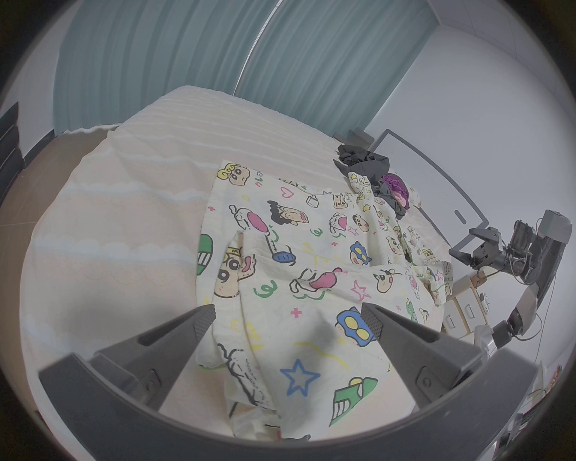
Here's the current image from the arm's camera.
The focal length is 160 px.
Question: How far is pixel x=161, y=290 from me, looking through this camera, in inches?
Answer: About 3.5 in.

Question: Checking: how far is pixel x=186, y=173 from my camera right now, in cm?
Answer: About 17.3 cm.

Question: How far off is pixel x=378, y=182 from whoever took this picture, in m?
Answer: About 0.561 m.

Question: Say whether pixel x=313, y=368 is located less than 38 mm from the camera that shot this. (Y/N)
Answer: N.

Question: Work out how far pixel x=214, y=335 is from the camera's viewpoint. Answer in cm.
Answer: About 8.0 cm.

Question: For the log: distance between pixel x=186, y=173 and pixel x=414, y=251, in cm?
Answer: About 58.1 cm.

